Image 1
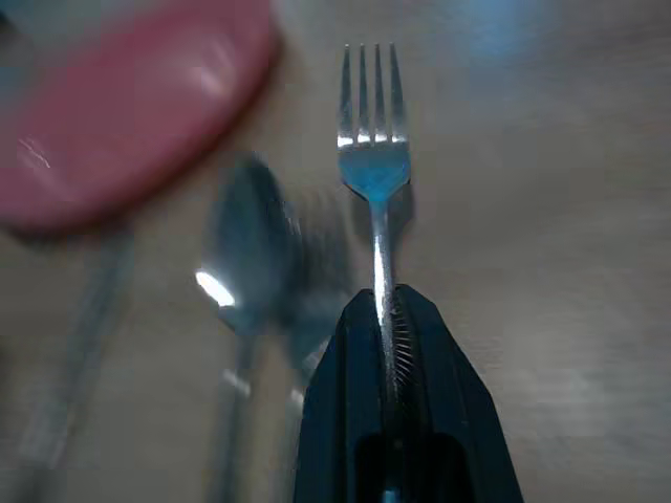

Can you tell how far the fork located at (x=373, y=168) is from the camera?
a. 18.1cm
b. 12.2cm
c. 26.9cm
b

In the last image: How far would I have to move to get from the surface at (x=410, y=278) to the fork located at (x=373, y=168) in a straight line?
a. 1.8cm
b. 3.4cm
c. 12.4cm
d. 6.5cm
b

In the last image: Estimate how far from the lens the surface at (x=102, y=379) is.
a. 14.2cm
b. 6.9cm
a

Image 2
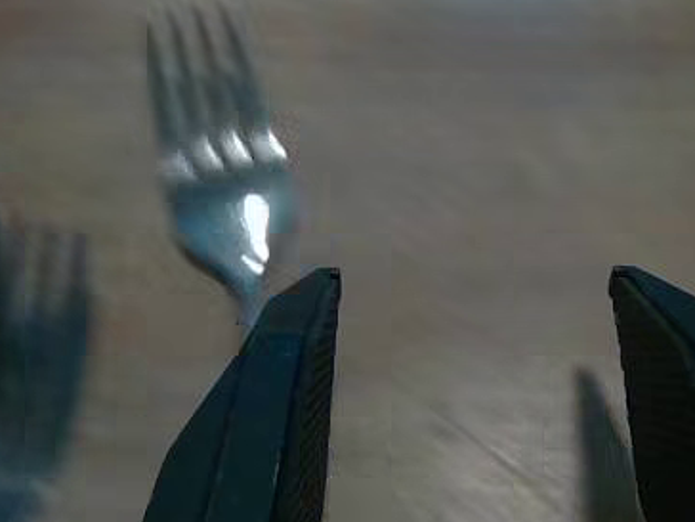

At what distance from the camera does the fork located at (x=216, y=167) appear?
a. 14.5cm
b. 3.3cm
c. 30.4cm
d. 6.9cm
a

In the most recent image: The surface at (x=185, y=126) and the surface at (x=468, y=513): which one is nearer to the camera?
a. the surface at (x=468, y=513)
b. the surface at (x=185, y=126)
a

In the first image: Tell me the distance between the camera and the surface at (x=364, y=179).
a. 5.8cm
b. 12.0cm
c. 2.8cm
b

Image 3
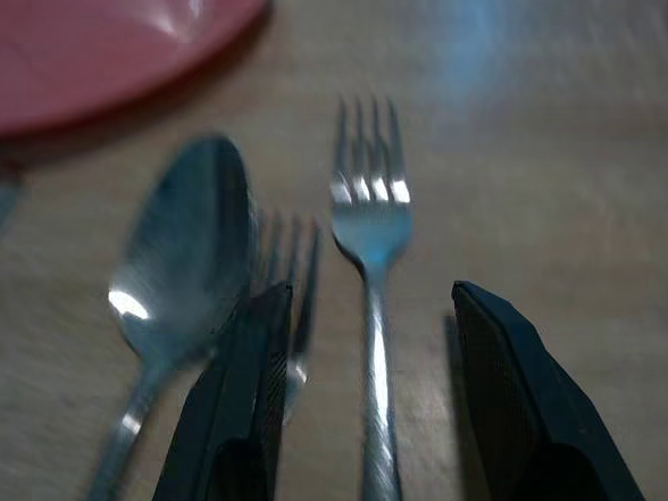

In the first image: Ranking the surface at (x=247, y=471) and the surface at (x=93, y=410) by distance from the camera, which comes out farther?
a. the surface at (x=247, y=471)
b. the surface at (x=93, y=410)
b

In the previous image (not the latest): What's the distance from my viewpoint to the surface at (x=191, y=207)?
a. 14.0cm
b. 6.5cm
a

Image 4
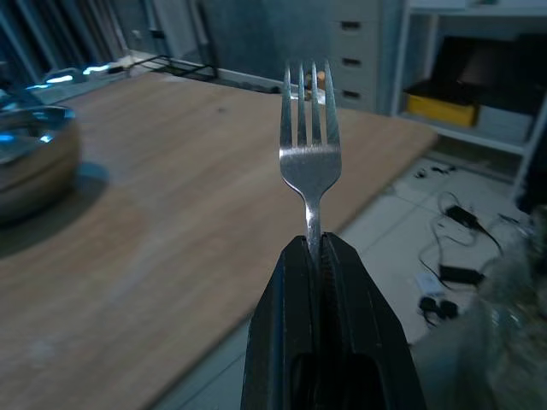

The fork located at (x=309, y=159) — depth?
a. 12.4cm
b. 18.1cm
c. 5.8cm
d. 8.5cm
a

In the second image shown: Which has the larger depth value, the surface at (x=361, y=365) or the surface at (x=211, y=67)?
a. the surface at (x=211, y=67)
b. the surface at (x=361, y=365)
a

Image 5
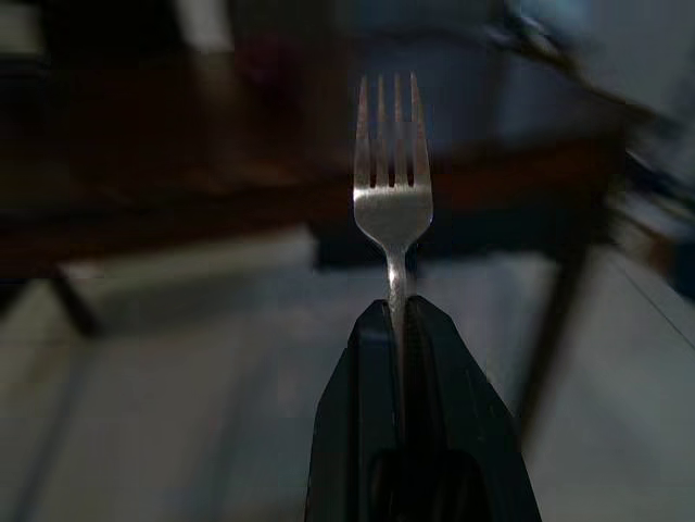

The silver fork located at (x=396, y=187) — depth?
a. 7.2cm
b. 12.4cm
b

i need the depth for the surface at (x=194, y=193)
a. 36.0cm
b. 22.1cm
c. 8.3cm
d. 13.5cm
a

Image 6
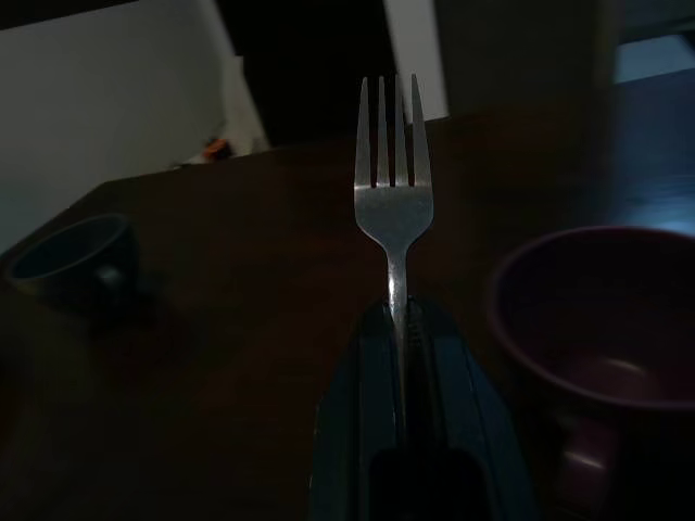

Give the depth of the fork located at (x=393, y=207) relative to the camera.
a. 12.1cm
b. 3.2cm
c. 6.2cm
a

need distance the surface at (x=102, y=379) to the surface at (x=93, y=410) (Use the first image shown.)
1.0cm

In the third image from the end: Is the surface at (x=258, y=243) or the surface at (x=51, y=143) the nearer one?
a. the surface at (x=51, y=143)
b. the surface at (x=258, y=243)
b

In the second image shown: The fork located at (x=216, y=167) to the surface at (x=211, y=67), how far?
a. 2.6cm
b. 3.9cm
a

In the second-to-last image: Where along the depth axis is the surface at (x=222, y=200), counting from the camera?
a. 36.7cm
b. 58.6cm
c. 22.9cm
a

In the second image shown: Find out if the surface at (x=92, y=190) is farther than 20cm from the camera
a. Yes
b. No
b

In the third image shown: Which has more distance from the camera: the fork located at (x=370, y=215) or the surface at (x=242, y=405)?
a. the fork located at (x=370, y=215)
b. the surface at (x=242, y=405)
a

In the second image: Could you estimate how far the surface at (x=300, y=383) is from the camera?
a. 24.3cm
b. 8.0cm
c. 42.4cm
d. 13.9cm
b

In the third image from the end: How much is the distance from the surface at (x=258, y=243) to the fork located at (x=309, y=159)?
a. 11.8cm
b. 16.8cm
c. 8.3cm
a

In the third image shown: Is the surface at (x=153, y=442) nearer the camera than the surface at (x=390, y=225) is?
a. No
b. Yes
b

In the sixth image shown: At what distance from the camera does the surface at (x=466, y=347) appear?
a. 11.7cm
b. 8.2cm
b

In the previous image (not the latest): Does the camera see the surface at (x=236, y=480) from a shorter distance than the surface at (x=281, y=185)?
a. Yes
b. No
b

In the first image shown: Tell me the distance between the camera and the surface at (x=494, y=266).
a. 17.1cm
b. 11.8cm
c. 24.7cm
b

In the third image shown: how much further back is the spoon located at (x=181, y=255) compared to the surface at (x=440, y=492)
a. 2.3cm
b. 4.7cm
a

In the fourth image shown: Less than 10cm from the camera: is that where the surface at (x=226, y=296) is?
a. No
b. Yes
a

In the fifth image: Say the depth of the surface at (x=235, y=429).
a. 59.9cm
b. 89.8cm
b

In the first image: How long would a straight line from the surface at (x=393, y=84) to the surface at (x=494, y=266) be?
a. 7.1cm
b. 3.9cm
a

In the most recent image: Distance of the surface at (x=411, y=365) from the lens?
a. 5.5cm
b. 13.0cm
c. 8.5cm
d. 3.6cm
c

